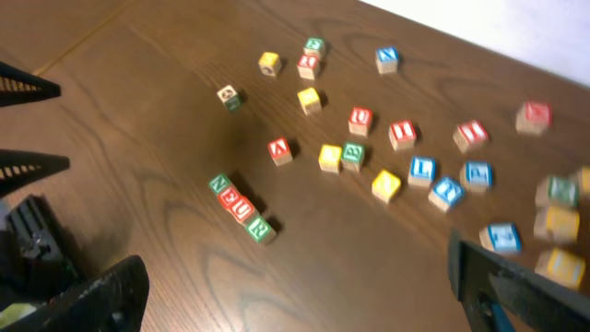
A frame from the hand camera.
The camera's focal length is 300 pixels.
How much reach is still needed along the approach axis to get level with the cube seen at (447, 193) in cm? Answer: 26.8
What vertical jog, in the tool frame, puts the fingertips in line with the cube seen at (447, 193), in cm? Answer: 12.4 down
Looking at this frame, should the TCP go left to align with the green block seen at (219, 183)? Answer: Yes.
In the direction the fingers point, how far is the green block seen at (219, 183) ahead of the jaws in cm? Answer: 34.5
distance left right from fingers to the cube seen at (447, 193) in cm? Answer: 20.1 right
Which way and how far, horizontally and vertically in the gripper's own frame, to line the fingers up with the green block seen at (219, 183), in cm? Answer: 11.7 left, 15.1 down
